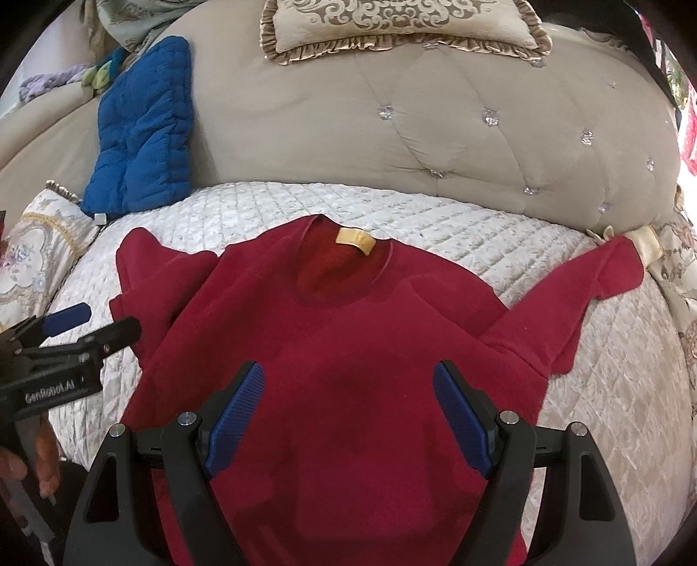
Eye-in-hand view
Operator: the camera and the tufted beige headboard near (x=435, y=130) less than 19 in apart?
Robot: yep
Operator: the camera and point (x=233, y=331) less than 5 in apart?
Robot: nope
Operator: the camera and point (x=265, y=311) less than 21 in apart?
Robot: yep
Operator: the camera and point (x=391, y=86) less than 30 in apart?
Robot: yep
Operator: the camera and point (x=296, y=402) less than 3 in apart?
Robot: nope
Operator: the camera and point (x=373, y=144) less than 6 in apart?
Robot: nope
Operator: When you look at this picture and think about how far things are from the camera, which would you say is nearer, point (x=449, y=475) or point (x=118, y=314)?
Robot: point (x=449, y=475)
Operator: Now find how far point (x=449, y=475) is from the tufted beige headboard near (x=435, y=130). [inches]
Robot: 15.8
